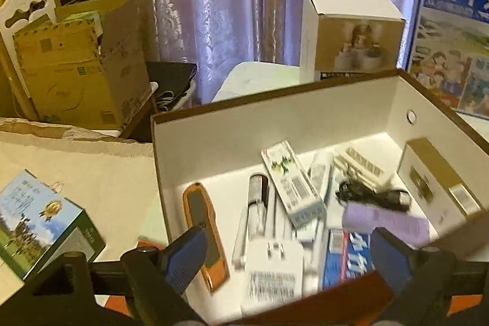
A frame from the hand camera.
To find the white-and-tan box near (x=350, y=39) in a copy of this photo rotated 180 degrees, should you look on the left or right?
Left.
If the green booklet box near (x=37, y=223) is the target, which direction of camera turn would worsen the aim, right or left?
Right.
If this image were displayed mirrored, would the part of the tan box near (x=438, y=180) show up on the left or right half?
Left.
